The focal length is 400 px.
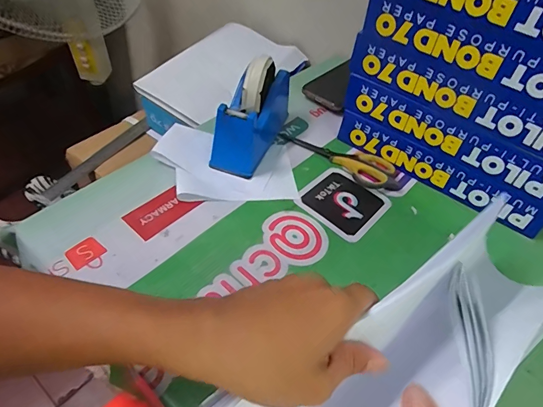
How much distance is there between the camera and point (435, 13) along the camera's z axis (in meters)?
0.405

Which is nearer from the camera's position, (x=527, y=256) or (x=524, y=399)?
(x=524, y=399)

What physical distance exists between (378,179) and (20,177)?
1.352 meters

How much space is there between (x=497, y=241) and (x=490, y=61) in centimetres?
20.4

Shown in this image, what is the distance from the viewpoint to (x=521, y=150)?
426 mm

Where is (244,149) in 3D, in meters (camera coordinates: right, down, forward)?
(-0.033, -0.066, 0.477)

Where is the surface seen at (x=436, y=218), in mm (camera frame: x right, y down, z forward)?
(201, 18, 481)

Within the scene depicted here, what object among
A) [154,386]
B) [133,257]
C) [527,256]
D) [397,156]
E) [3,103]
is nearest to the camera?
[154,386]

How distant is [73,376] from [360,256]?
33.58 inches

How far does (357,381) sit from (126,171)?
347 mm

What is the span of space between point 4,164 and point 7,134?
0.105m

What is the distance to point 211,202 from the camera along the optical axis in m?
0.462

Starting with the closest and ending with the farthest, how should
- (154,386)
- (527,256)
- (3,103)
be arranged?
(154,386), (527,256), (3,103)

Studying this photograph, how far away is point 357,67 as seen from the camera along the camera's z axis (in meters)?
0.495

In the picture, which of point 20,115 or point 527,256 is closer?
point 527,256

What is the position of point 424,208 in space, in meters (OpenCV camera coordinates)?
(0.192, 0.006, 0.496)

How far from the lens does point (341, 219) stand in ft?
1.543

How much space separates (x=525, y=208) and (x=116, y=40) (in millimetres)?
982

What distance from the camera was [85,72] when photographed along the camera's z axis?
1.038 metres

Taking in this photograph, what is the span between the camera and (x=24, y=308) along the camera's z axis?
0.807 feet

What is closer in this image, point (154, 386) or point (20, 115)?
point (154, 386)

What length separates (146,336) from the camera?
8.92 inches

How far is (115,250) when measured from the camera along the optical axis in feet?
1.328
